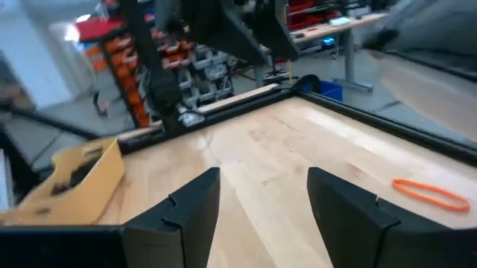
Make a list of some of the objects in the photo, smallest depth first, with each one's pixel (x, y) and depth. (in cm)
1. orange rubber band: [396, 183]; 32.5 cm
2. wooden desk: [264, 156]; 46.0 cm
3. wooden desk: [320, 30]; 245.1 cm
4. blue bin: [332, 90]; 245.2 cm

